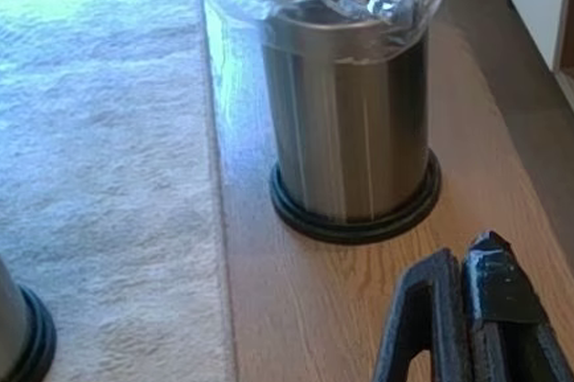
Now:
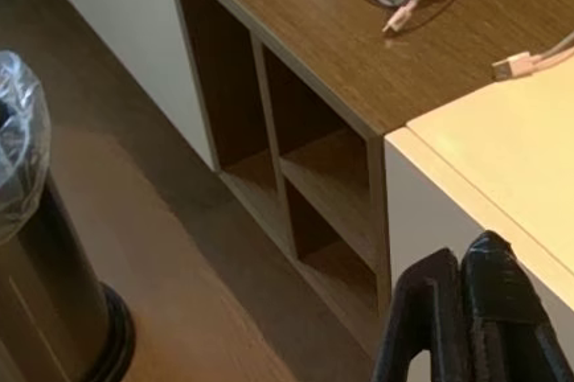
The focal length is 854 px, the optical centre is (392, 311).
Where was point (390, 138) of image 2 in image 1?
out of view
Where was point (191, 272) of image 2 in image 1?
[500, 156]
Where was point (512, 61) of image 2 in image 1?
out of view
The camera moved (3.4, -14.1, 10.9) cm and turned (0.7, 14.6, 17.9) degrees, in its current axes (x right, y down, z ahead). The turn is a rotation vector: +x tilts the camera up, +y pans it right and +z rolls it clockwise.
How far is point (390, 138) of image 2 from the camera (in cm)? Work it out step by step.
Match in image 1: out of view, so can't triangulate
Depth ≈ 59.4 cm
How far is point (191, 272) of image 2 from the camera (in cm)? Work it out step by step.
Match in image 1: (500, 156)
Lens distortion: small
With the camera's turn undone = (500, 156) rotated by (-0.7, -14.6, -17.9) degrees = (233, 174)
Disparity in y = 174 − 272 = -98 px
Pixels from centre = 174 − 311 = -137 px
Depth = (focal length × move down − pixels from centre × move ahead) ÷ disparity = (854 × (-14.1) − (-137) × 10.9) ÷ (-98) = (-12041.4 − (-1493.3)) ÷ (-98) = -10548.1 ÷ (-98) = 107.6 cm
